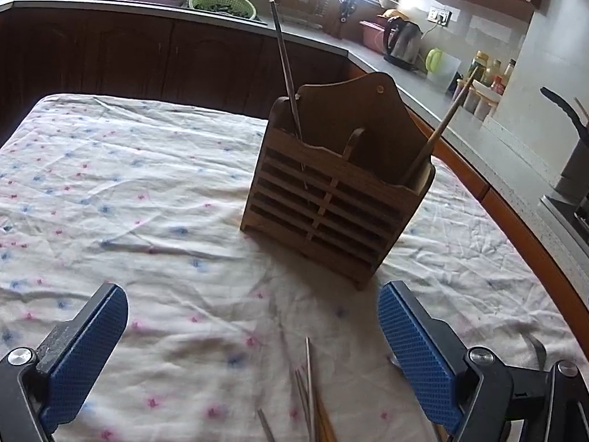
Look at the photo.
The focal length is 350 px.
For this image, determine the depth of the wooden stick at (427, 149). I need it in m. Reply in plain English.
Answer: That's 0.290 meters.
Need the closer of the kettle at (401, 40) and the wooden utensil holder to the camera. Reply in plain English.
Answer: The nearer one is the wooden utensil holder.
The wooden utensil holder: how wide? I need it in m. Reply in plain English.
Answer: 0.144 meters
